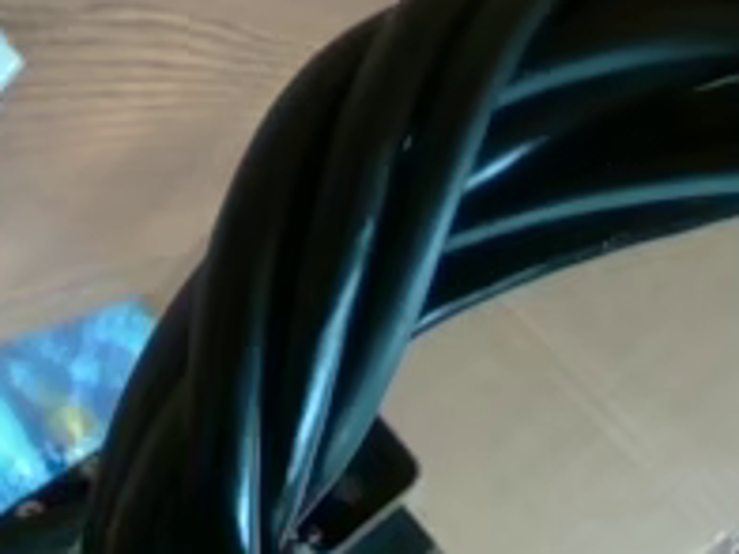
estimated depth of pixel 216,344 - 9 centimetres
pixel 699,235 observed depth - 91 centimetres
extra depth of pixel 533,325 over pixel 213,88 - 27 centimetres
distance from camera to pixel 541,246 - 10 centimetres
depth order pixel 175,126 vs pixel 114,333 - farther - Pixel 114,333
